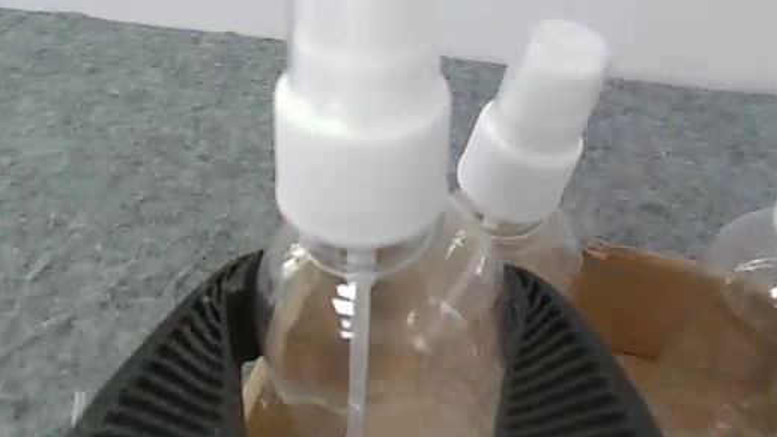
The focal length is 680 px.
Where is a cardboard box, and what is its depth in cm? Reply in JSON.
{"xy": [637, 296], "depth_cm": 23.0}
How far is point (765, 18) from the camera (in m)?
0.348
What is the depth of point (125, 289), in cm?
27.6
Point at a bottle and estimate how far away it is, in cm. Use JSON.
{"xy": [523, 150], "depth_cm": 14.0}
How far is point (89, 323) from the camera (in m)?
0.264
